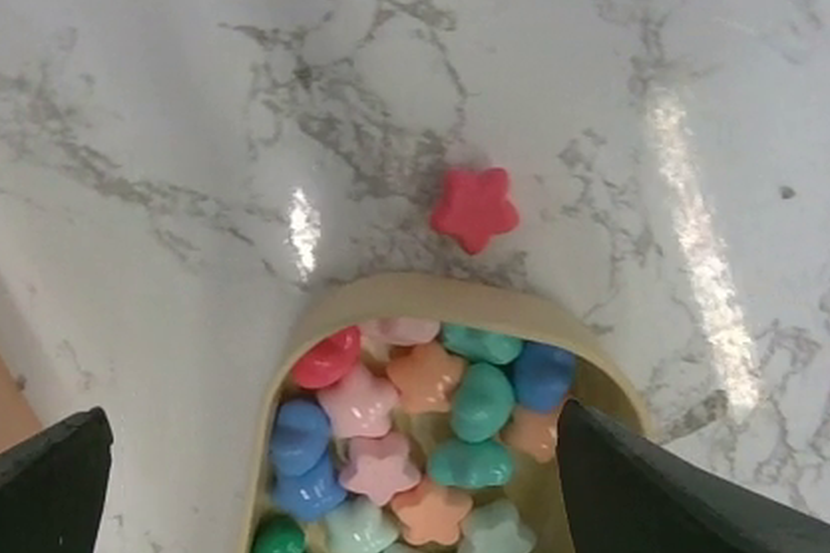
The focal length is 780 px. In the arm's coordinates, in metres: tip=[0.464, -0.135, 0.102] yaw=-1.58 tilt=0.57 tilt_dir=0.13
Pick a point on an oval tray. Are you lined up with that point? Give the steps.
Oval tray: pixel (379, 295)
Where the gripper would land: (354, 324)
Gap right in the picture ≈ 0.007 m
Gap up in the picture ≈ 0.010 m
Picture right, in the arm's axes = (cos(yaw), sin(yaw)) = (cos(-1.58), sin(-1.58)) = (-0.009, -1.000)
Picture up, in the arm's axes = (-sin(yaw), cos(yaw)) = (1.000, -0.009)
Move = gap right × picture right + gap up × picture up = 0.007 × (-0.009, -1.000) + 0.010 × (1.000, -0.009) = (0.010, -0.007) m
Target = tip + move = (0.464, -0.135) + (0.010, -0.007) = (0.474, -0.142) m
Distance to move = √(0.010² + (-0.007)²) = 0.012 m
Lined up (within 0.02 m)? 0.012 < 0.02, so yes
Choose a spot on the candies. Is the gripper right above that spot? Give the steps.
Candies: pixel (399, 546)
Where the gripper would land: (354, 324)
Gap right in the picture ≈ 0.013 m
Gap up in the picture ≈ -0.078 m
Picture right, in the arm's axes = (cos(yaw), sin(yaw)) = (cos(-1.58), sin(-1.58)) = (-0.009, -1.000)
Picture up, in the arm's axes = (-sin(yaw), cos(yaw)) = (1.000, -0.009)
Move = gap right × picture right + gap up × picture up = 0.013 × (-0.009, -1.000) + (-0.078) × (1.000, -0.009) = (-0.078, -0.012) m
Target = tip + move = (0.464, -0.135) + (-0.078, -0.012) = (0.386, -0.147) m
Distance to move = √((-0.078)² + (-0.012)²) = 0.079 m
Lined up (within 0.02 m)? 0.079 ≥ 0.02, so no
